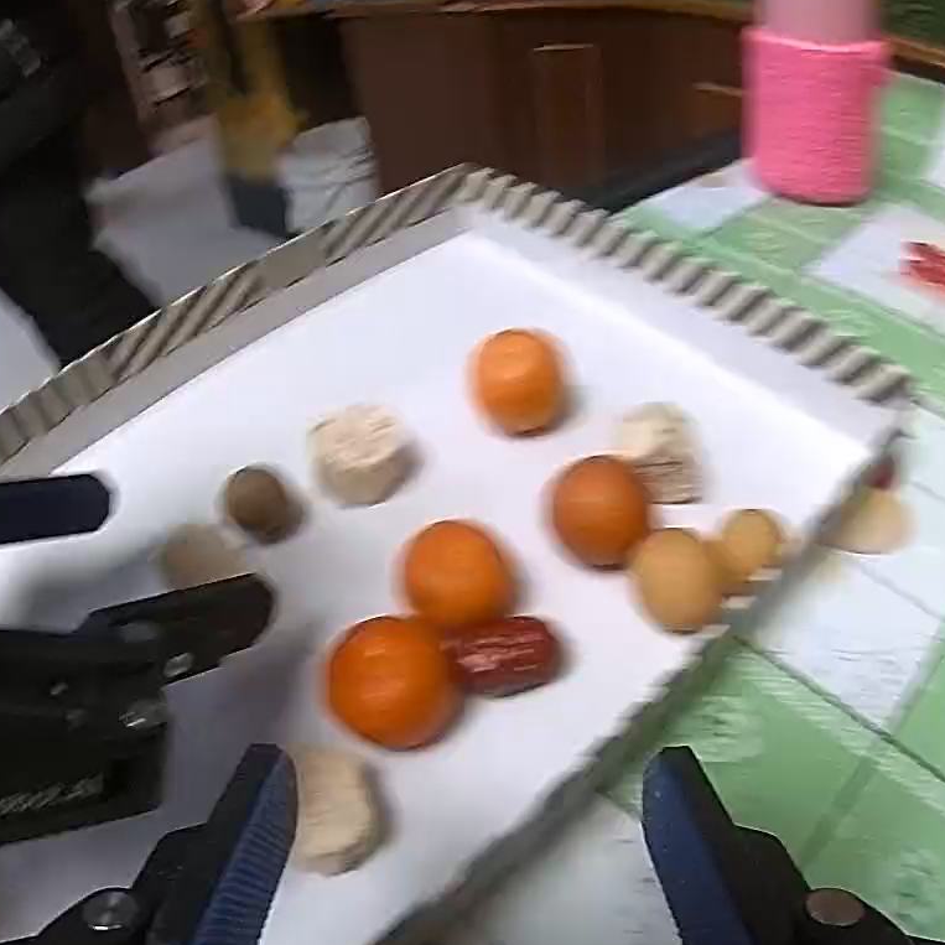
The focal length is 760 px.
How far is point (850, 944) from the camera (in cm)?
6.5
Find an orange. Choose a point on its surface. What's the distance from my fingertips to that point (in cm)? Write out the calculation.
Where the fingertips would meet: at (471, 773), depth ≈ 12.9 cm
Orange: at (393, 686), depth ≈ 17.3 cm
Forward = object depth − fingertip depth = 17.3 − 12.9 = 4.4 cm
Right of the fingertips ≈ -1.8 cm
Down from the fingertips ≈ -0.8 cm
Straight-line distance = √(forward² + right² + down²) = √(4.4² + (-1.8)² + (-0.8)²) = 4.8 cm
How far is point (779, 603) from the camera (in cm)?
20.9
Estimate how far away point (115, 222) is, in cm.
256.1
